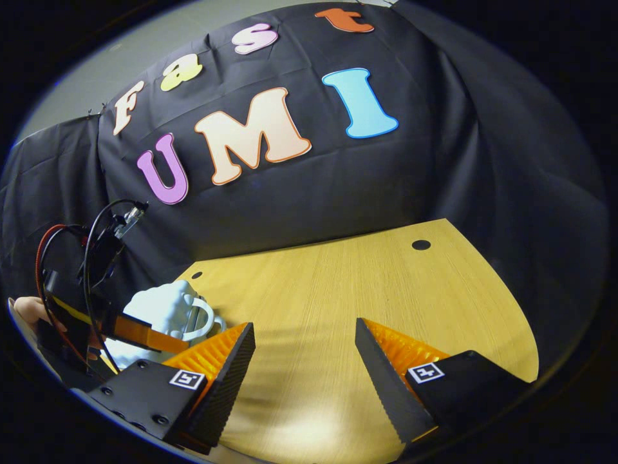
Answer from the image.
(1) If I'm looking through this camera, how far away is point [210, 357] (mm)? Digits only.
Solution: 90
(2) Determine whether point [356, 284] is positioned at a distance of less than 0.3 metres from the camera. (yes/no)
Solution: no
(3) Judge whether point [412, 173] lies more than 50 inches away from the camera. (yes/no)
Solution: no
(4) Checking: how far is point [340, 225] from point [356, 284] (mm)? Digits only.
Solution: 292
